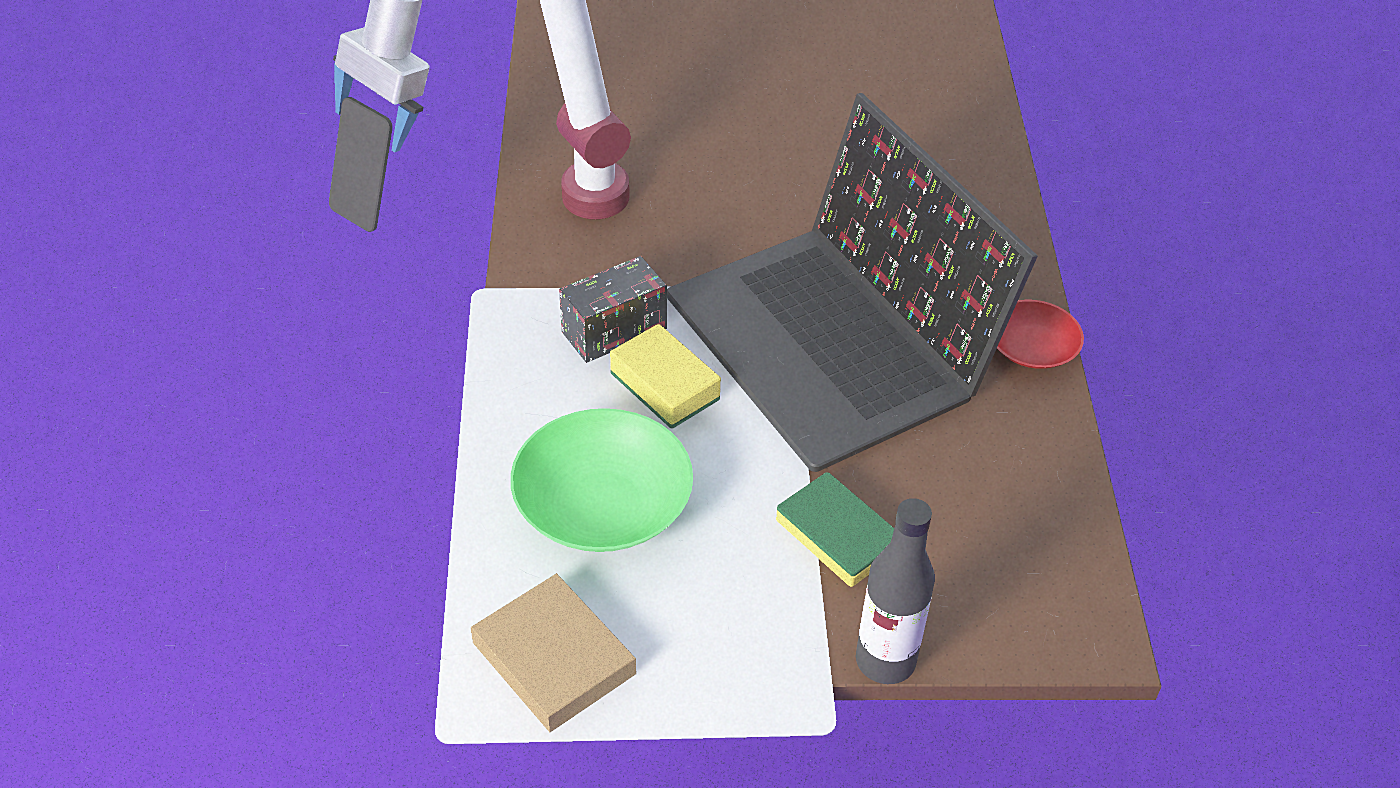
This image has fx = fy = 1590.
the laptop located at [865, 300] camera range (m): 1.9
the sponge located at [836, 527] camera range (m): 1.6
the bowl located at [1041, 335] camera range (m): 1.9
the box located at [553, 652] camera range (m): 1.5
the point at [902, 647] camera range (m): 1.5
